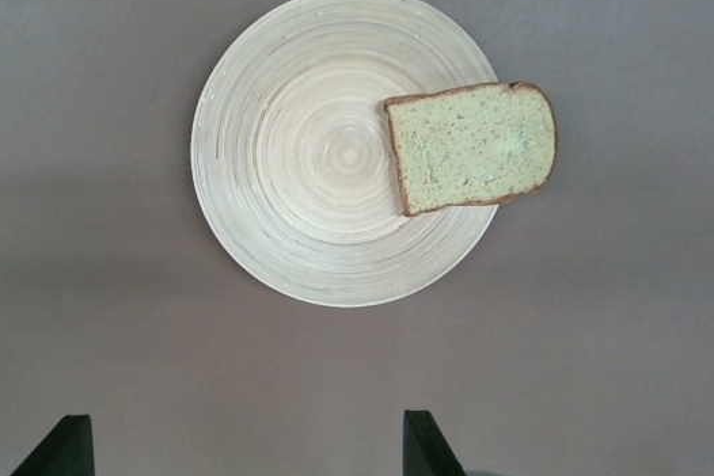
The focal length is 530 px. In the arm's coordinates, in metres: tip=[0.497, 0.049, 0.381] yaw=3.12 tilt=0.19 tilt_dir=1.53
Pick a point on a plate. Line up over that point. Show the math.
Plate: pixel (307, 164)
Going straight down, the gripper lands at: (274, 183)
Error right in the picture ≈ 0.033 m
Error up in the picture ≈ 0.018 m
Picture right, in the arm's axes = (cos(yaw), sin(yaw)) = (cos(3.12), sin(3.12)) = (-1.000, 0.022)
Picture up, in the arm's axes = (-sin(yaw), cos(yaw)) = (-0.022, -1.000)
Move = error right * picture right + error up * picture up = 0.033 * (-1.000, 0.022) + 0.018 * (-0.022, -1.000) = (-0.033, -0.017) m
New position = tip + move = (0.497, 0.049) + (-0.033, -0.017) = (0.464, 0.032) m
Length of the move = sqrt((-0.033)^2 + (-0.017)^2) = 0.037 m
Lined up before moving (within 0.02 m)? 0.037 >= 0.02, so no
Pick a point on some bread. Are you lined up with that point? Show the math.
Bread: pixel (473, 145)
Going straight down, the gripper lands at: (274, 183)
Error right in the picture ≈ 0.183 m
Error up in the picture ≈ 0.039 m
Picture right, in the arm's axes = (cos(yaw), sin(yaw)) = (cos(3.12), sin(3.12)) = (-1.000, 0.022)
Picture up, in the arm's axes = (-sin(yaw), cos(yaw)) = (-0.022, -1.000)
Move = error right * picture right + error up * picture up = 0.183 * (-1.000, 0.022) + 0.039 * (-0.022, -1.000) = (-0.184, -0.035) m
New position = tip + move = (0.497, 0.049) + (-0.184, -0.035) = (0.313, 0.014) m
Length of the move = sqrt((-0.184)^2 + (-0.035)^2) = 0.187 m
Lined up (within 0.02 m)? 0.187 >= 0.02, so no
